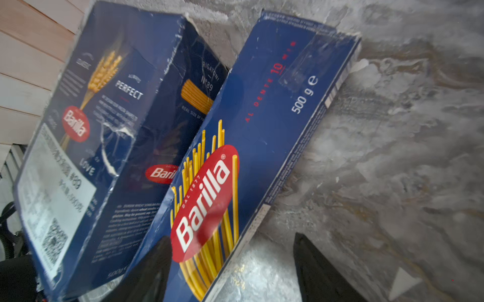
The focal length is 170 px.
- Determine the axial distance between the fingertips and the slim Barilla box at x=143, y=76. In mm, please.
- Roughly 56 mm ahead of the tips.
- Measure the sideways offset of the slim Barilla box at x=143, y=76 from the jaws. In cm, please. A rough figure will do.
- About 6 cm to the left.
